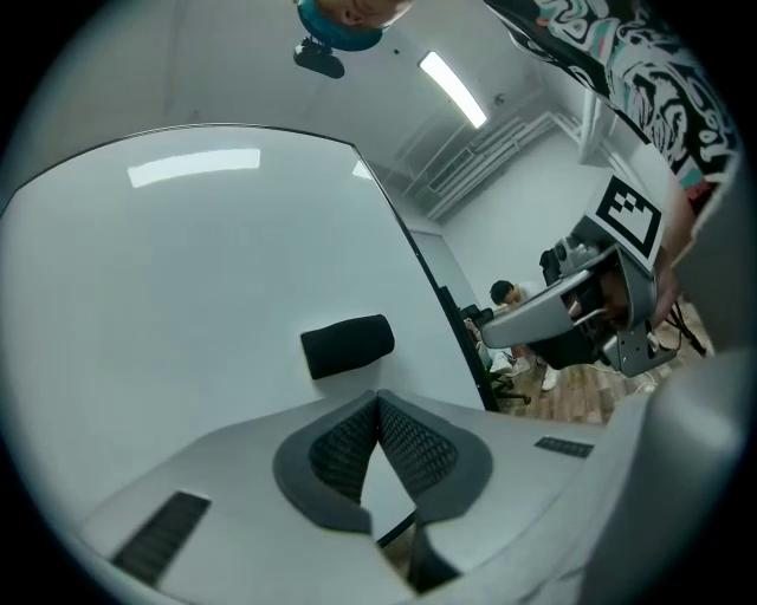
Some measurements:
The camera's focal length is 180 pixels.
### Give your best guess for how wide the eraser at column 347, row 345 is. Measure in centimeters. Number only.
5.2

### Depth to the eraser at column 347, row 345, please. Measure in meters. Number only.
0.188

